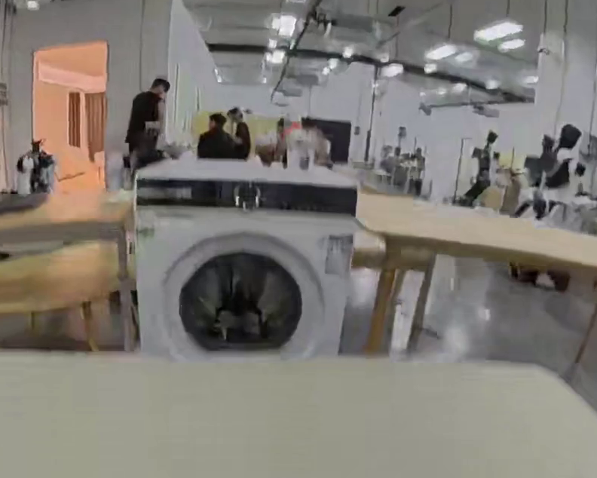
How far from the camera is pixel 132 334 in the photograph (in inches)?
57.41

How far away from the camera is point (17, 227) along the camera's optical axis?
103.6cm

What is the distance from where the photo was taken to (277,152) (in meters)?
1.50

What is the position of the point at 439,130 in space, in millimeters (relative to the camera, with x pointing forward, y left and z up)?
(6868, -2299, 1871)

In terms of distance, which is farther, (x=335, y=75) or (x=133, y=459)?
(x=335, y=75)

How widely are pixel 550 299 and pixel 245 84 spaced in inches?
229.70

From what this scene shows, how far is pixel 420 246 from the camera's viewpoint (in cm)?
114.3

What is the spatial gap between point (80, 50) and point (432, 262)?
18.298ft

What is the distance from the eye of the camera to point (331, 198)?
1.11 meters

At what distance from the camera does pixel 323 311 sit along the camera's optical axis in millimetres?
1190

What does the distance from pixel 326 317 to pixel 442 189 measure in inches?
251.95

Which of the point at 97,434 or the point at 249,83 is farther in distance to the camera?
the point at 249,83

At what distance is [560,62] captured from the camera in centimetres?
521.2

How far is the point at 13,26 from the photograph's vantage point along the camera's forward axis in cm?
484.4

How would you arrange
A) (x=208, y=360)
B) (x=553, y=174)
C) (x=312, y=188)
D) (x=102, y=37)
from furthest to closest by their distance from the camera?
(x=102, y=37), (x=553, y=174), (x=312, y=188), (x=208, y=360)

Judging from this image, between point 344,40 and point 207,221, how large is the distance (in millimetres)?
7001

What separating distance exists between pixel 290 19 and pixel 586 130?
4.84m

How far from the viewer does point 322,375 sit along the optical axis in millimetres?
685

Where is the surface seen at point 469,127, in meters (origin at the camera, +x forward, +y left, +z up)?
(6.699, -2.764, 1.938)

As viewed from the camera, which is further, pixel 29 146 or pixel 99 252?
pixel 29 146

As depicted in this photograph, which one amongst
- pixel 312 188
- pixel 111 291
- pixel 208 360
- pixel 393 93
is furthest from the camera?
pixel 393 93

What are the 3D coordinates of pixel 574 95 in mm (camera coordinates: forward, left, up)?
(5207, -3811, 2275)

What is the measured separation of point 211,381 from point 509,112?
7.12 m
